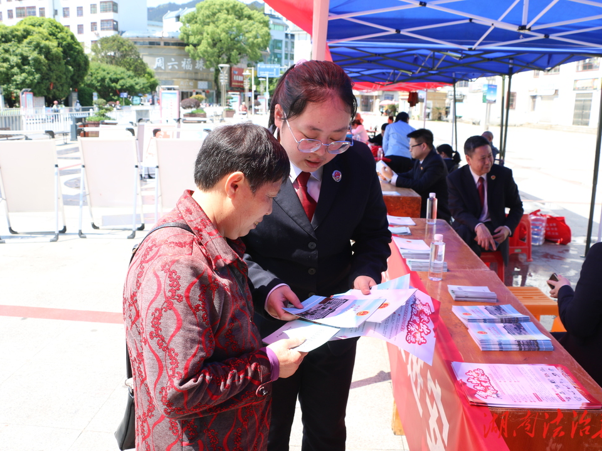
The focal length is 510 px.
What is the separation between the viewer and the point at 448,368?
1727mm

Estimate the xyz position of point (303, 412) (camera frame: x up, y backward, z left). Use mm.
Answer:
(-730, -1982, -8)

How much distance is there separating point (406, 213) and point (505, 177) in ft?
3.26

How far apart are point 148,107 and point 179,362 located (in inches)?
1429

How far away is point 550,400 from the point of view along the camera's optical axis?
153 cm

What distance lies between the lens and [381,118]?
146ft

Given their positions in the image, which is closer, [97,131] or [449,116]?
[97,131]

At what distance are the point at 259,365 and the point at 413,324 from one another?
20.6 inches

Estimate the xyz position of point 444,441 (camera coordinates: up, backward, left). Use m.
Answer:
(-0.74, -1.74, -0.49)

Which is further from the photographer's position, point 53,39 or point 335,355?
point 53,39

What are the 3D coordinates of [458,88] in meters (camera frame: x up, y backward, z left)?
(14.71, -54.83, -16.92)

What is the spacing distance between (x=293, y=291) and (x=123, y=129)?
11890mm

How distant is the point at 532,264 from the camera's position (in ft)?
20.2

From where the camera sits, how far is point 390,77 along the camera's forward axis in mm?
13778

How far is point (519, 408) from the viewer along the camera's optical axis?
59.0 inches

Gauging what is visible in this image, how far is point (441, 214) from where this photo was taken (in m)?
6.25

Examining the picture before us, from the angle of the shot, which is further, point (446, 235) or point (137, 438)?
point (446, 235)

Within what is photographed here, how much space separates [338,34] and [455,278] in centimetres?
433

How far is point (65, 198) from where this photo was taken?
9.07 m

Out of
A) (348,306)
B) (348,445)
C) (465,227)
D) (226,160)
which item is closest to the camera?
(226,160)

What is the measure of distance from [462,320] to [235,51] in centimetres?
7595

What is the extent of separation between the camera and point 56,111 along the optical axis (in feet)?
81.5

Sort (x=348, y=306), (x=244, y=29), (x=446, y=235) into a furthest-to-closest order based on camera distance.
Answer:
(x=244, y=29), (x=446, y=235), (x=348, y=306)
